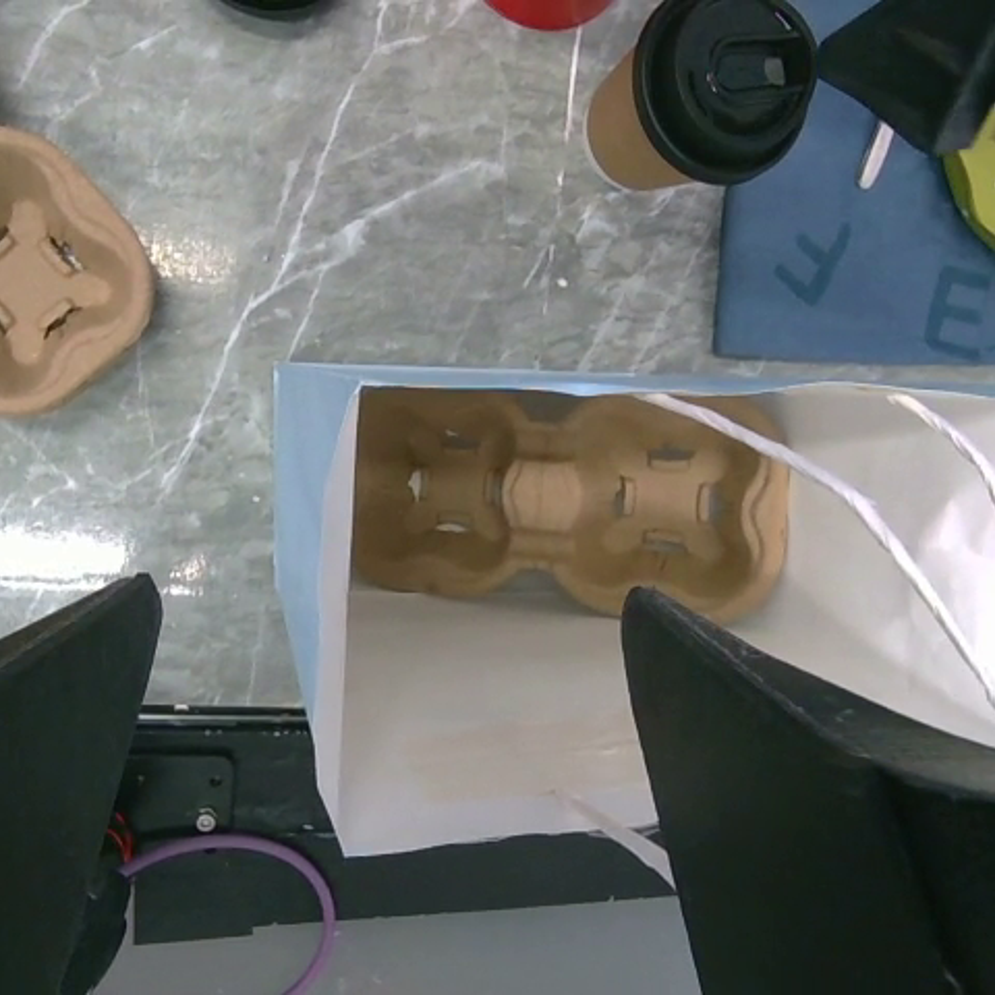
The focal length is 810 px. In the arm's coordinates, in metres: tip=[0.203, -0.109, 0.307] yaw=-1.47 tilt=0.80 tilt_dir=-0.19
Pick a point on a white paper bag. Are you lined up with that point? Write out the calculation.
White paper bag: at (467, 716)
Where the gripper would land if it went straight down: (348, 559)
Error right in the picture: about 0.051 m
Error up in the picture: about -0.065 m
Picture right, in the arm's axes = (cos(yaw), sin(yaw)) = (cos(-1.47), sin(-1.47)) = (0.101, -0.995)
Picture up, in the arm's axes = (-sin(yaw), cos(yaw)) = (0.995, 0.101)
Move = error right * picture right + error up * picture up = 0.051 * (0.101, -0.995) + (-0.065) * (0.995, 0.101) = (-0.060, -0.057) m
Goal = tip + move = (0.203, -0.109) + (-0.060, -0.057) = (0.143, -0.166) m
Distance to move = sqrt((-0.060)^2 + (-0.057)^2) = 0.083 m
Lined up (within 0.02 m)? 0.083 >= 0.02, so no
